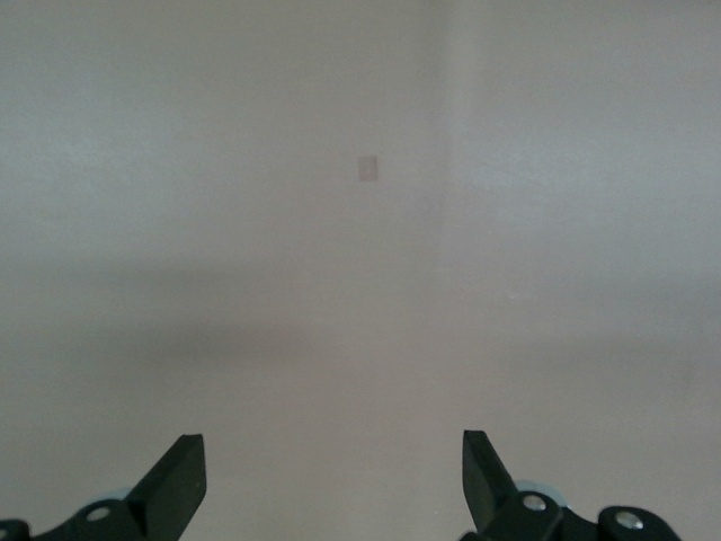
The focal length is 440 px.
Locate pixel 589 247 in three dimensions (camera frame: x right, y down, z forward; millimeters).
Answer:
(291, -36, 559)

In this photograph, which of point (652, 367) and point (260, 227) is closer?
point (260, 227)

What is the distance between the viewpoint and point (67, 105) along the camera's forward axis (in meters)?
0.515

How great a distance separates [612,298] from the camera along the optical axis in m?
0.569

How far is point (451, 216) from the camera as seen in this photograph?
1.798 ft

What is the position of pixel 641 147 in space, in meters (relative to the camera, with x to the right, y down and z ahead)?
(0.349, -0.161, 0.544)

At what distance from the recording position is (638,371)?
58.3 cm

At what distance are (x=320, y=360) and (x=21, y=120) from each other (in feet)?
1.513

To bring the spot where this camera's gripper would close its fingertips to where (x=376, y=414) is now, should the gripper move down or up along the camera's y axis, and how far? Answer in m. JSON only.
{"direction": "down", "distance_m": 0.122}

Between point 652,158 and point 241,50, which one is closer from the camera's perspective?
point 241,50

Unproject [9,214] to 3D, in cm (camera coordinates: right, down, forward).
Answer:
(-43.4, -7.4, 53.0)

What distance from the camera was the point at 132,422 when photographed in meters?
0.570

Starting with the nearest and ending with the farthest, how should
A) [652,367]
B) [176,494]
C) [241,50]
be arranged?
[176,494]
[241,50]
[652,367]

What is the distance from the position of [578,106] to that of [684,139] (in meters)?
0.144

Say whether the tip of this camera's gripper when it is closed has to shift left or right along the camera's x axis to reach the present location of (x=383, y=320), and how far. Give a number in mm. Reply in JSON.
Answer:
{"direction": "right", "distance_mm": 36}

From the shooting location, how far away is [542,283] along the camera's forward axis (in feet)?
1.849

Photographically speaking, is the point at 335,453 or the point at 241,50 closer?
the point at 241,50

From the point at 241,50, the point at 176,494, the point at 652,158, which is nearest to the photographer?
the point at 176,494

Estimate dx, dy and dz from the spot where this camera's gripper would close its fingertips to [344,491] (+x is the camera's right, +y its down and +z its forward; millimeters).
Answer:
(-17, 233, 429)

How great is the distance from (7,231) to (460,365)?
0.593 m

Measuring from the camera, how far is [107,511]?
10.4cm

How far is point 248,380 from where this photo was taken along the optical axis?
0.568 metres

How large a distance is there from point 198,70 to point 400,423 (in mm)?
509

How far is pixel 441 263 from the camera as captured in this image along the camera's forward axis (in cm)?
55.5

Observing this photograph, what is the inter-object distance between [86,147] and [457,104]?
0.453 metres

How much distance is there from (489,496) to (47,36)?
2.138 feet

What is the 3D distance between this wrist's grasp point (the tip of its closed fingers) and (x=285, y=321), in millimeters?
405
